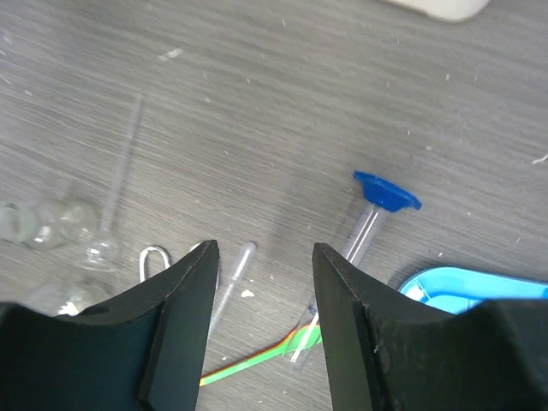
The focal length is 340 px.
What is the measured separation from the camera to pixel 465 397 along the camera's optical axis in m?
0.041

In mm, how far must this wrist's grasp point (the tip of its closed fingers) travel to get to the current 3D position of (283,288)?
162

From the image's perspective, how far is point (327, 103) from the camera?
303 millimetres

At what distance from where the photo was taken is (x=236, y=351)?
0.305 meters

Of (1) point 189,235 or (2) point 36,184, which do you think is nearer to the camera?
(1) point 189,235

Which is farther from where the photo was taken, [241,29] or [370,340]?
[241,29]

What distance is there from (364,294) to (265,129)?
245 millimetres

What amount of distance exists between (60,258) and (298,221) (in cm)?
24.1

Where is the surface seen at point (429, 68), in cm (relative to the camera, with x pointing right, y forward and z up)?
(14.0, 29.1, 12.3)

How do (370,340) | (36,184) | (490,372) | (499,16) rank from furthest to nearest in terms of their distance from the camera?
(36,184), (499,16), (370,340), (490,372)

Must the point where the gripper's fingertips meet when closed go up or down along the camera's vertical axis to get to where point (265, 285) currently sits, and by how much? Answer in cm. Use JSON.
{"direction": "down", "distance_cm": 5.1}

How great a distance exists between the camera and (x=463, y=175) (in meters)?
0.283

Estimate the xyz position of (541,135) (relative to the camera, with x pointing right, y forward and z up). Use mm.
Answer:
(225, 276, 61)

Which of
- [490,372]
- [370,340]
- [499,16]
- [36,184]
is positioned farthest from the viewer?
[36,184]

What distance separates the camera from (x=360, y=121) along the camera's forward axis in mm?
298

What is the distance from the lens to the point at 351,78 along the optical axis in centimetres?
30.0

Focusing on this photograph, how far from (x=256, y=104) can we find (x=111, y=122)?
14.7 cm

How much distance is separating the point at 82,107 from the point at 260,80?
0.603 ft

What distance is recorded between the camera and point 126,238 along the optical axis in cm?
32.5

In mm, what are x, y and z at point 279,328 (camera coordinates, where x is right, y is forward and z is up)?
(9, 300, -106)

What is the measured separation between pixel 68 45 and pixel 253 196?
251 mm

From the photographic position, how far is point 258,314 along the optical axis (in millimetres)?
304

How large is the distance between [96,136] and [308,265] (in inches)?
9.62

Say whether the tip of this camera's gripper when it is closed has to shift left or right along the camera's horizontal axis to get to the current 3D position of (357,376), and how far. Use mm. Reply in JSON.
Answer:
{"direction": "right", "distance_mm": 22}

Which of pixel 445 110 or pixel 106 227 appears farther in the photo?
pixel 106 227

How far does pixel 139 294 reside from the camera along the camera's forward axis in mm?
86

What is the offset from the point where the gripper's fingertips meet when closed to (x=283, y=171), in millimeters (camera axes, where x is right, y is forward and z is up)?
(15, 156, 52)
